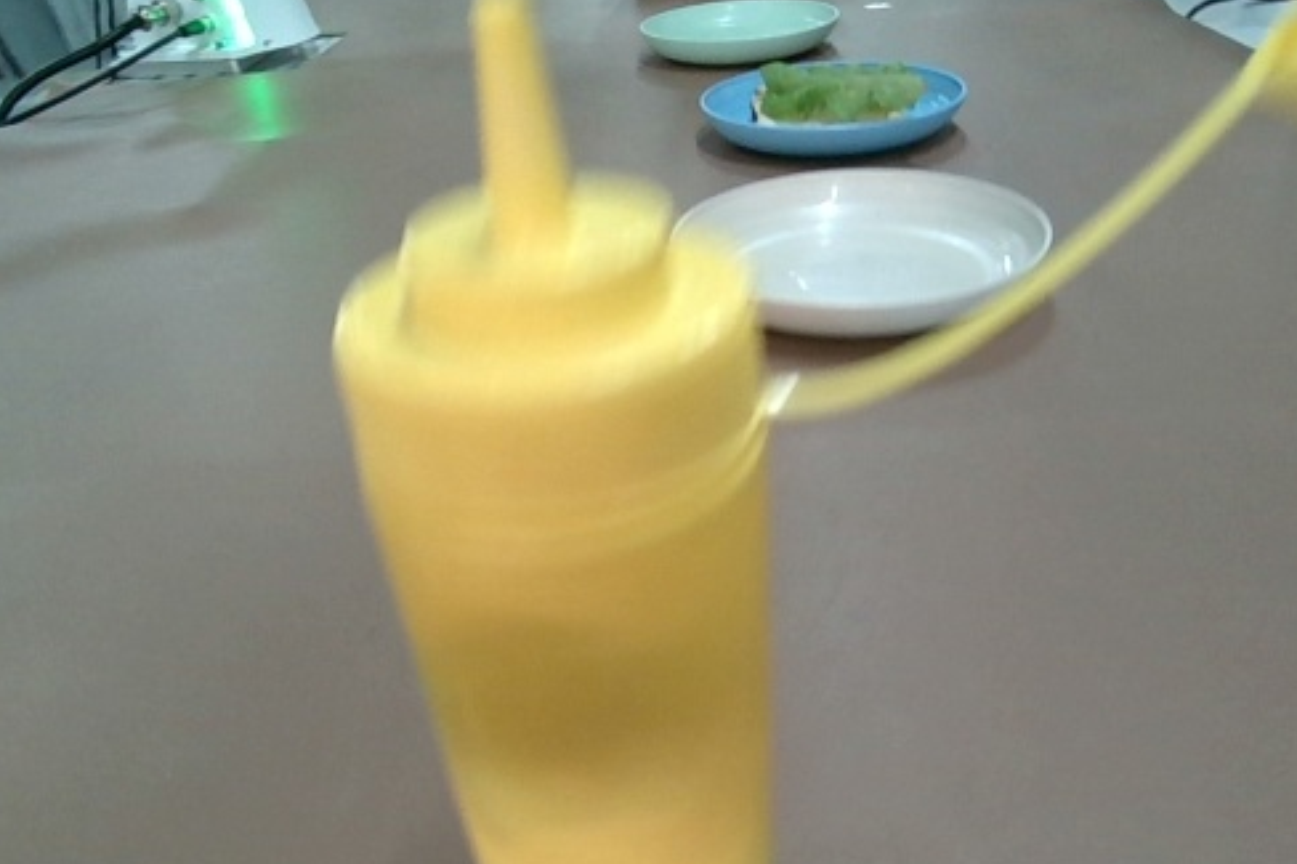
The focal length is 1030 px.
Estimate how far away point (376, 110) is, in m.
0.93
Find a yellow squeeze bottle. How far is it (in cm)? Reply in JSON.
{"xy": [551, 360], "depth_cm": 13.3}
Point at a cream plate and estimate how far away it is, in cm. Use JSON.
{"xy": [870, 248], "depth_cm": 56.4}
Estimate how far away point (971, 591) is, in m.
0.34
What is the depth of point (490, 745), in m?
0.17
